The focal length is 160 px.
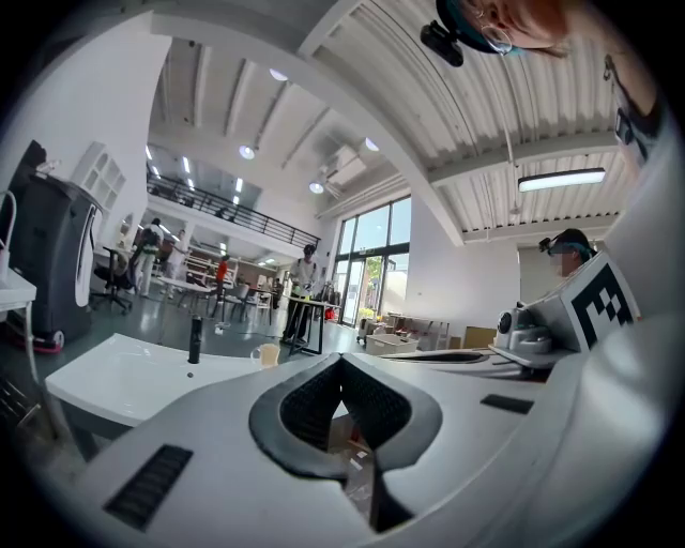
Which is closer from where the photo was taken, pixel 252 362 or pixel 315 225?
pixel 252 362

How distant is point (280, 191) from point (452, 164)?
6.704m

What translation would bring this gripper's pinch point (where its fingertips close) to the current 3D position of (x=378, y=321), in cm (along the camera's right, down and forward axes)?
(97.5, 121.1, 376.5)

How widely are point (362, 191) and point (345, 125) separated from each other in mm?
2230

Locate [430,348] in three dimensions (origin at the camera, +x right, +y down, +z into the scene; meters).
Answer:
(1.640, 1.383, 2.502)

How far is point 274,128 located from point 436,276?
672.3cm

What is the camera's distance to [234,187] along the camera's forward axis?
20.405ft

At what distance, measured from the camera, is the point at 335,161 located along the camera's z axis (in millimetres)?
4692

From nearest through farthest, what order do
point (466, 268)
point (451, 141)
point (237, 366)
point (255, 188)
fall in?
point (237, 366) < point (451, 141) < point (466, 268) < point (255, 188)

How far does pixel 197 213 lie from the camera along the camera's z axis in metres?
4.260

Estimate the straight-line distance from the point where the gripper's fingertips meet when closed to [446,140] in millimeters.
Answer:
2198

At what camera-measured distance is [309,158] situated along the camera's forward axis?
217.26 inches

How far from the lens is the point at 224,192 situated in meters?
6.010

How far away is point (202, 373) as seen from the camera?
0.394 m

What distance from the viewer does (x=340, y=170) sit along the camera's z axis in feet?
16.578

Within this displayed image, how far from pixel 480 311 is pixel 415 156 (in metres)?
2.898

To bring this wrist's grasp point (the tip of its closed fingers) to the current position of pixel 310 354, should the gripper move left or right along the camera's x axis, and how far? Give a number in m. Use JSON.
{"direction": "left", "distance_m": 0.399}

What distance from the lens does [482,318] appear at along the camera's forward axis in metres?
2.378

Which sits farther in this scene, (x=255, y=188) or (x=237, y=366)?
(x=255, y=188)

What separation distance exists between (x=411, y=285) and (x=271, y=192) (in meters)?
6.538

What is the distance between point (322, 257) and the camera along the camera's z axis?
7078mm

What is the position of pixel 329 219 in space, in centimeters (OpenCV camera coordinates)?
(-47.3, -246.8, 755.9)

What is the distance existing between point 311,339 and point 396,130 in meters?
3.337

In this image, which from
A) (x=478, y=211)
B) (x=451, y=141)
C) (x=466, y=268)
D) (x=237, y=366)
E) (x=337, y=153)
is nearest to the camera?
(x=237, y=366)

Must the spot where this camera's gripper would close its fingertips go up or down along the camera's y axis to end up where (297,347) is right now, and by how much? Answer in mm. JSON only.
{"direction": "down", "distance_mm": 1034}

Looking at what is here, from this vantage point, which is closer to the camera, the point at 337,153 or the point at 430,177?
the point at 430,177

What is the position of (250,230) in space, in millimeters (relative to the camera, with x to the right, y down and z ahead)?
(-3283, -1516, 5521)
